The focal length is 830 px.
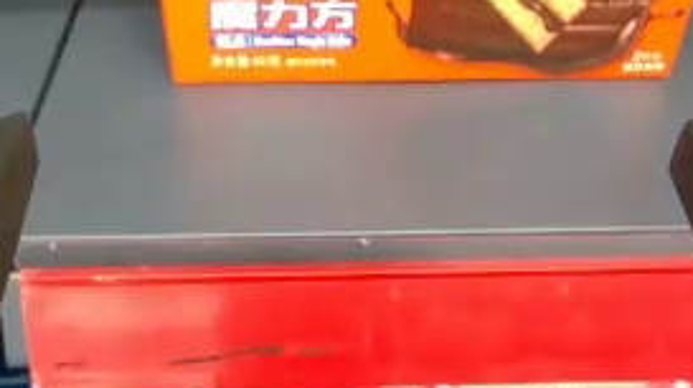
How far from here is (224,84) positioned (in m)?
0.297

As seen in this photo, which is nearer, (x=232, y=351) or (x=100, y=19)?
(x=232, y=351)

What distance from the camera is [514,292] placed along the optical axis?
0.240m

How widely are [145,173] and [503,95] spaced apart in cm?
12.7

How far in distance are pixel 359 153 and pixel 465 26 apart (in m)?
0.060

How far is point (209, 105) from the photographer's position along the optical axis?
28.7 centimetres

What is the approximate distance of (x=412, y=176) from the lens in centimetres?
26.0

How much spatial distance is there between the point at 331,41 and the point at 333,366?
4.41 inches

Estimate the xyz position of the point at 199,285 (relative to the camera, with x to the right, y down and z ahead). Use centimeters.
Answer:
(-4.2, 2.6, 23.4)

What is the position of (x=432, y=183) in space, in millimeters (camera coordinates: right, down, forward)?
(26, -3, 258)

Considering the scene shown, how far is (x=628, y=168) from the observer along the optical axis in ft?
0.869

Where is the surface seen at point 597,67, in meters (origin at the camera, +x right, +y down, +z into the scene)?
(0.088, -0.045, 0.296)

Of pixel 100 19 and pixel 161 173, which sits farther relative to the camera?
pixel 100 19

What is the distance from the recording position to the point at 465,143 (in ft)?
0.894

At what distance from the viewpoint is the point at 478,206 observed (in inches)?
9.82

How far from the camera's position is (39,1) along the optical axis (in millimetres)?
344

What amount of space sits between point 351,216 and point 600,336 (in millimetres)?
80

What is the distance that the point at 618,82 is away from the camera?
300 mm

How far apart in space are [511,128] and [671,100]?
0.197 ft

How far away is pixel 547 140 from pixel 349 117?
6.6cm

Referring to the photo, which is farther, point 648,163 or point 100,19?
point 100,19
